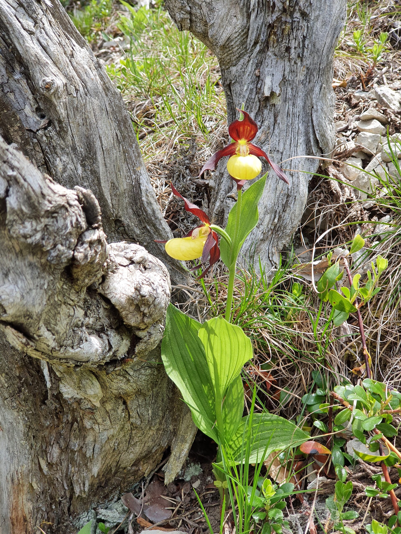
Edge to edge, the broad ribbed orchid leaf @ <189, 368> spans 7.7cm.
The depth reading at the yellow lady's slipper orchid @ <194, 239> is 41.1cm.
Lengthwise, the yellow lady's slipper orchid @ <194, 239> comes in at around 8.1cm.
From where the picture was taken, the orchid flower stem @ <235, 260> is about 42.4cm away.
